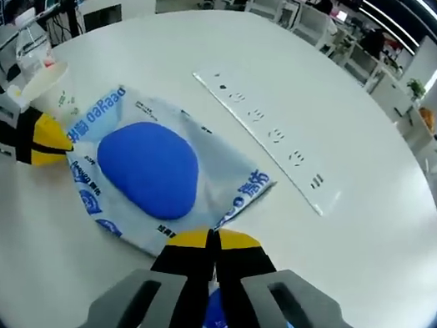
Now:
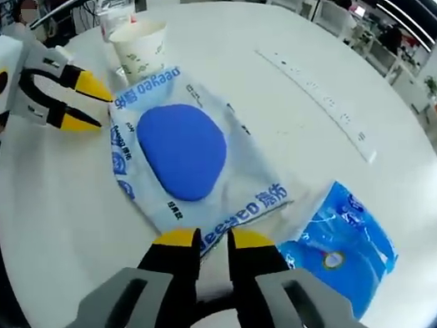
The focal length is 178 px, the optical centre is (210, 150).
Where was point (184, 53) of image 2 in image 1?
[109, 87]
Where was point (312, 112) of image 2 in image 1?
[246, 156]
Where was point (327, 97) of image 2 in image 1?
[277, 128]
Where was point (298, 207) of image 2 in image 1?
hidden
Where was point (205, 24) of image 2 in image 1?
[149, 43]
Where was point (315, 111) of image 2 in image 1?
[252, 154]
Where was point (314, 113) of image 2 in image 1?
[250, 156]
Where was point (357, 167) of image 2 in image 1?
[304, 225]
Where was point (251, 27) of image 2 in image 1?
[202, 41]
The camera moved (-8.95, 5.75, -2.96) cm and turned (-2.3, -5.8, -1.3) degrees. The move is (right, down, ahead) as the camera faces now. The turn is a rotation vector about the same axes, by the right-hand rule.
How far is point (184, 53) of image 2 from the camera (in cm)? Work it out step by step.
Match in image 1: (109, 87)
Lens distortion: too large to triangulate
Estimated depth ≈ 27.9 cm
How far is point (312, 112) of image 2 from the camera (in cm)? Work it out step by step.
Match in image 1: (246, 156)
Lens distortion: too large to triangulate
Estimated depth ≈ 23.2 cm
